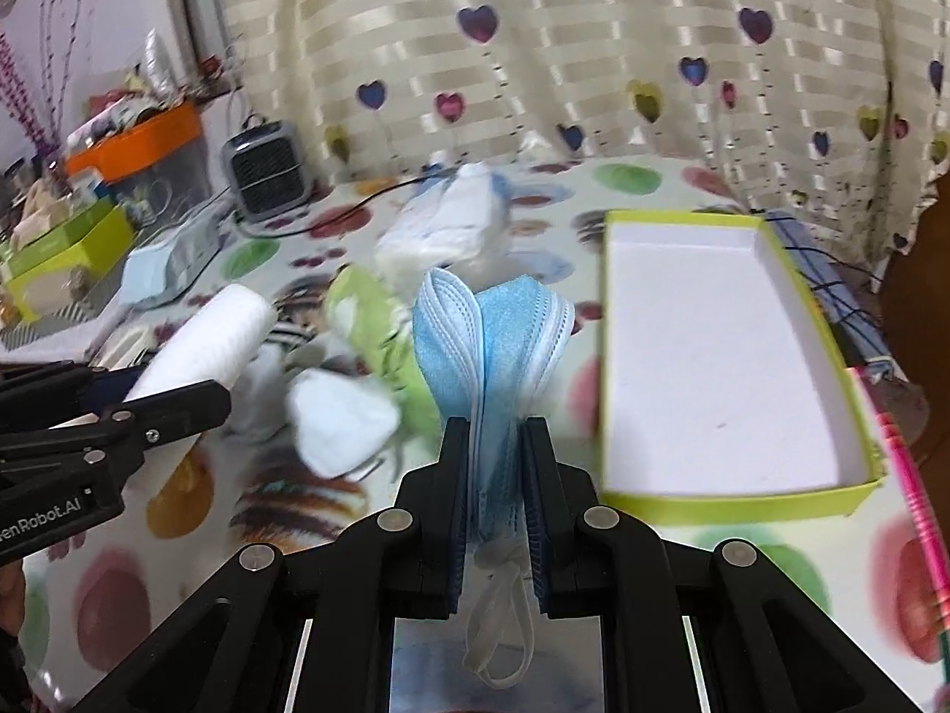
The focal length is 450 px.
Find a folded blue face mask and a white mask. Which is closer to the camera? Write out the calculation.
Folded blue face mask: at (494, 341), depth ≈ 12.2 cm
White mask: at (341, 421), depth ≈ 21.4 cm
Comparison: 12.2 < 21.4
Answer: folded blue face mask
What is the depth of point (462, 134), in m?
0.663
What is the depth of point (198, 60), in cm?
64.2
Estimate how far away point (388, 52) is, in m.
0.575
